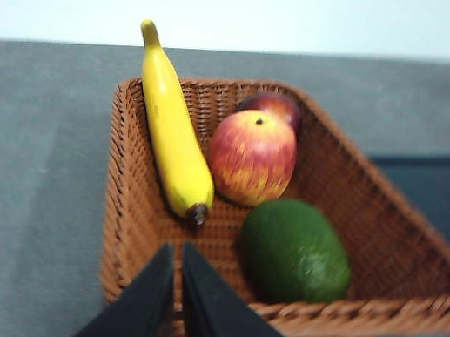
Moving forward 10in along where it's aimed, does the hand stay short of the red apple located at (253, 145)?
No.

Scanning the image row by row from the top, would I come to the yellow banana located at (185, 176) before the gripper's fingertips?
Yes.

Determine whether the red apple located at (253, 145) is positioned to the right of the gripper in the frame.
Yes.

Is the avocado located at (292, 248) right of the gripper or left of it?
Right.

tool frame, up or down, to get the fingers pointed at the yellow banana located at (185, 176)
Down.

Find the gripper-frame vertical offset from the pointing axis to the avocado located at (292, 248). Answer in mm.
Down: 55mm.

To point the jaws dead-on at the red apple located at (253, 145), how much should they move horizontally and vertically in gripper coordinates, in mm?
Right: 56mm, then down: 23mm.

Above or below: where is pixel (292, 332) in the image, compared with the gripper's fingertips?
Below.

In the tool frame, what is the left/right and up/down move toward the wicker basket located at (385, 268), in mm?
Right: 129mm, then down: 80mm.

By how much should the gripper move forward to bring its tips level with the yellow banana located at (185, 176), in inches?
6.3in.

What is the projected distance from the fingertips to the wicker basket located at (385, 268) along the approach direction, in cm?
10.5cm.

